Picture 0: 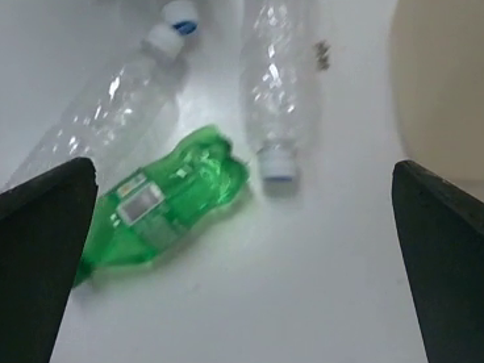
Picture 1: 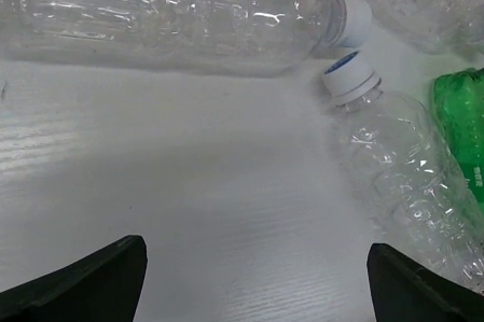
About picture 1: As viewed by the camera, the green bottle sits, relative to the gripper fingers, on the right.
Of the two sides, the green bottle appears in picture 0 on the left.
